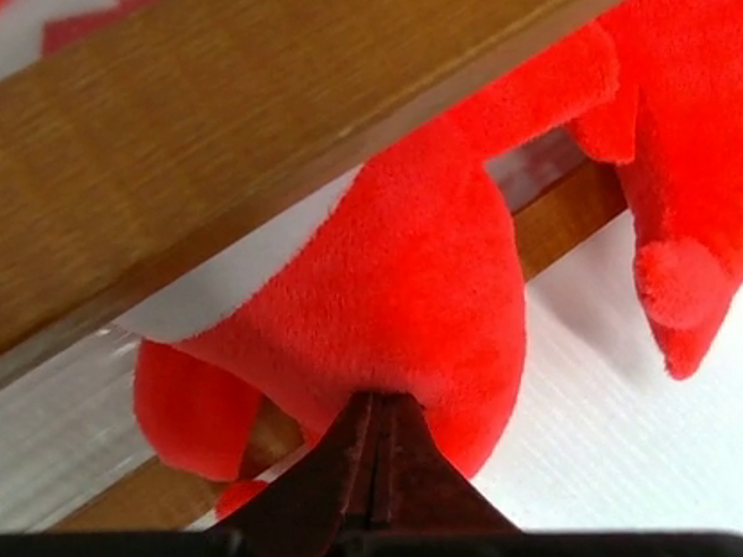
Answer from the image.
[request] Of the red monster and the shelf bar, is the shelf bar the one that isn't nearer the camera?
[reply] no
[request] Told to pick the object farther left in the photo, which should the robot choose: the shelf bar or the red monster?
[reply] the shelf bar
[request] Filling the blank in 'the shelf bar is to the ___ of the red monster', which word makes it false, right or left?
[reply] right
